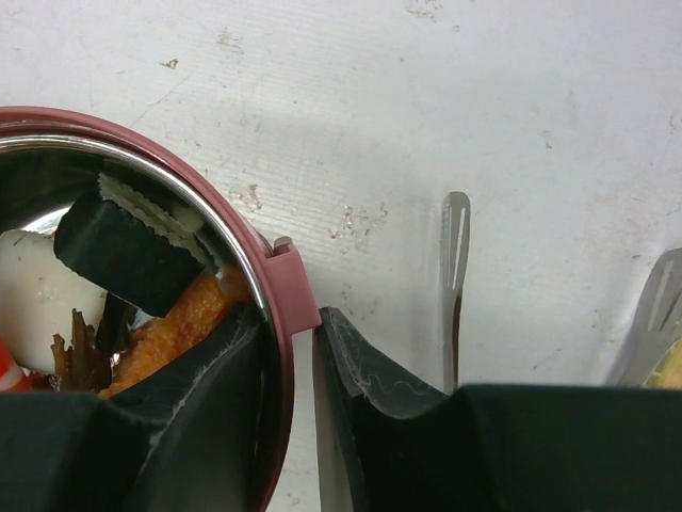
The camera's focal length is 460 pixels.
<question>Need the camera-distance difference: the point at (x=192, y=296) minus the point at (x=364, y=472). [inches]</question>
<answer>approximately 3 inches</answer>
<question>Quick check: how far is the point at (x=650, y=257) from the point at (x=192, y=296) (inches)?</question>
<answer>approximately 11 inches</answer>
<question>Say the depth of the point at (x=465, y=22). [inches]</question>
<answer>approximately 12 inches</answer>
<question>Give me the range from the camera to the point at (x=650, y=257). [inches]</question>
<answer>approximately 12 inches</answer>
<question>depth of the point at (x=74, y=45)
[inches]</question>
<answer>approximately 11 inches</answer>
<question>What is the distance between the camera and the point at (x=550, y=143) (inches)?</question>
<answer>approximately 12 inches</answer>
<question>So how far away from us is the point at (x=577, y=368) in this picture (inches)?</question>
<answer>approximately 12 inches</answer>
